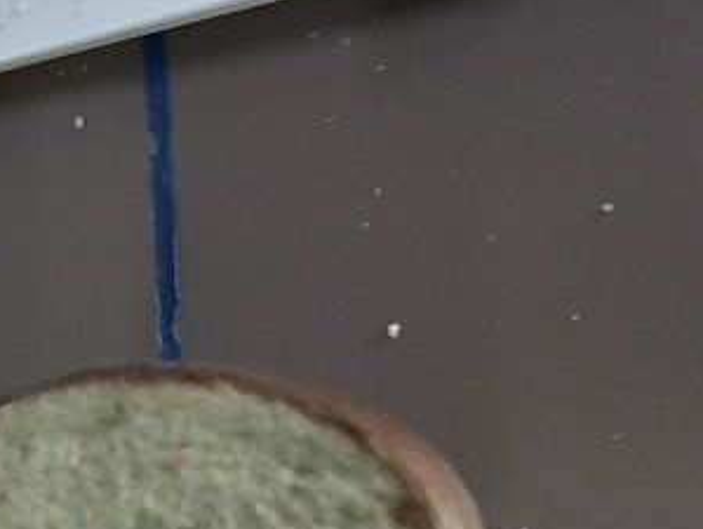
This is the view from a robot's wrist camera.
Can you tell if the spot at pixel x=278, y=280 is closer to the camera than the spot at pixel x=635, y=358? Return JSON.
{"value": false}
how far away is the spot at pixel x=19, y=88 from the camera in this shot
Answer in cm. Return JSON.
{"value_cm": 38.1}
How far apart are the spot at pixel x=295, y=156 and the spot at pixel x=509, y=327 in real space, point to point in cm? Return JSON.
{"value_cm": 8.5}
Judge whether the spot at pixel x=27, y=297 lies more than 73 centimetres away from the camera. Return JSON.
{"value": false}
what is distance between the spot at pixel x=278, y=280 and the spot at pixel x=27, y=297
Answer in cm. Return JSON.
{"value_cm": 10.0}
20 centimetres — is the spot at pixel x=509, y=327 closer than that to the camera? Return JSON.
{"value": false}
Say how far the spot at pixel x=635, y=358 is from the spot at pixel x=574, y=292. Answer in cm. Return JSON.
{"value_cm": 2.4}
